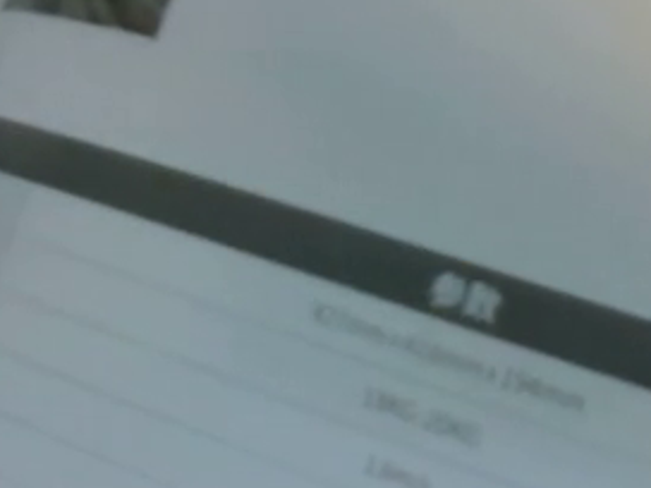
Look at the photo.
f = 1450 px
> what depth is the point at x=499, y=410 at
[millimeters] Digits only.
191
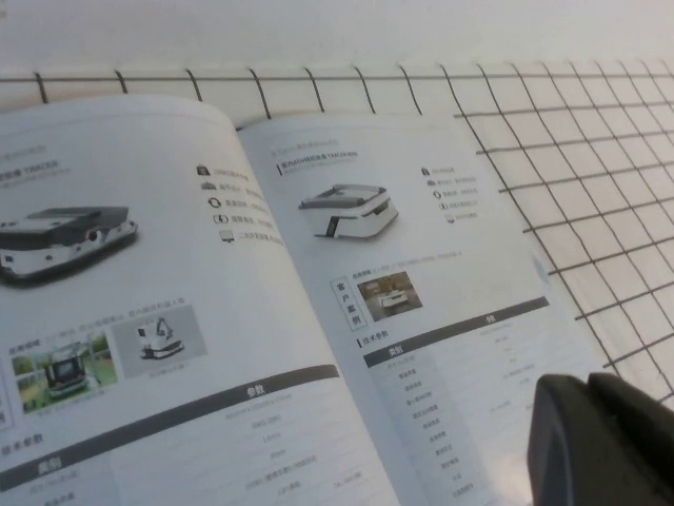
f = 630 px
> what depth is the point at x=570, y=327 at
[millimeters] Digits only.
499
